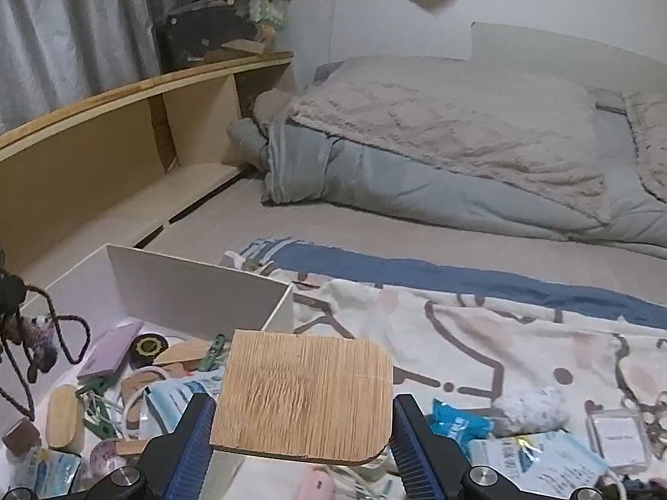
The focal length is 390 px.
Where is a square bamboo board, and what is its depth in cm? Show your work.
Location: (299, 397)
Edges: (222, 390), (391, 406)
Size in pixels = √((391 - 222)² + (406 - 390)²) = 170 px
Real size ≈ 5.2 cm
Distance from the camera = focal length × real size / size in pixels = 390 × 5.2 / 170 = 11.9 cm
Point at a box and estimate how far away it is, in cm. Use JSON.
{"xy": [195, 299], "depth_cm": 41.9}
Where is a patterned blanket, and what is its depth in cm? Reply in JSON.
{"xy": [457, 349], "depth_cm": 41.3}
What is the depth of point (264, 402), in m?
0.113
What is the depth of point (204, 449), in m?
0.102
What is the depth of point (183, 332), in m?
0.459
